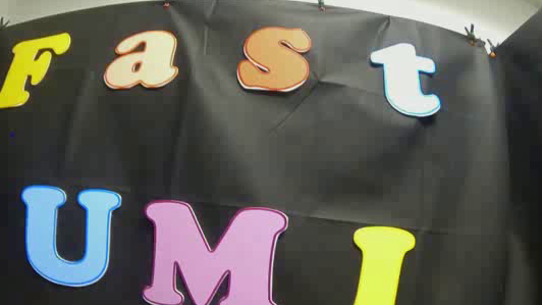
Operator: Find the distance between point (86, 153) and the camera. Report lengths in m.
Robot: 0.793 m
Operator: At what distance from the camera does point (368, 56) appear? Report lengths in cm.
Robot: 89.5 cm
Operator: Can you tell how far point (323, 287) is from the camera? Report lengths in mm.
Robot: 707 mm
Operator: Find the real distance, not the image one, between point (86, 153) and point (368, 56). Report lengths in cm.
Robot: 85.1 cm
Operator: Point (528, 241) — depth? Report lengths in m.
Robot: 0.672 m
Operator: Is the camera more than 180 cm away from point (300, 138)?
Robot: no
